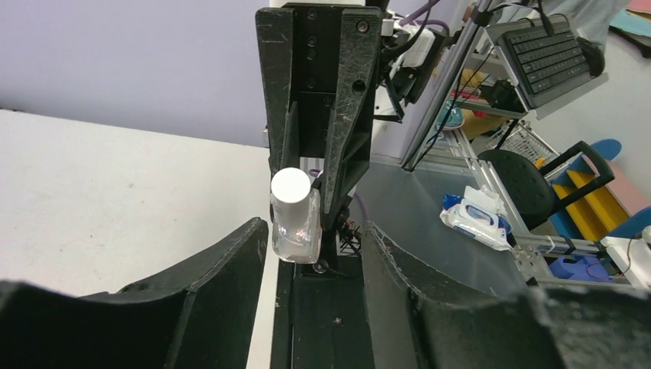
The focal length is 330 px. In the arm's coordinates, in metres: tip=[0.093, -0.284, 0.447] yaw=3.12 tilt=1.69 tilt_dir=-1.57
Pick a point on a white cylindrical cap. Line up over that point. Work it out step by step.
White cylindrical cap: pixel (290, 181)
Spot straight below the gripper: (307, 241)
Error right in the picture ≈ -0.013 m
Error up in the picture ≈ 0.002 m
Picture right, in the arm's axes = (cos(yaw), sin(yaw)) = (cos(3.12), sin(3.12)) = (-1.000, 0.022)
Picture up, in the arm's axes = (-sin(yaw), cos(yaw)) = (-0.022, -1.000)
Move = error right × picture right + error up × picture up = -0.013 × (-1.000, 0.022) + 0.002 × (-0.022, -1.000) = (0.013, -0.002) m
Goal = tip + move = (0.093, -0.284) + (0.013, -0.002) = (0.106, -0.286) m
Distance to move = √(0.013² + (-0.002)²) = 0.013 m
Lined up to begin with (within 0.02 m)? 0.013 < 0.02, so yes
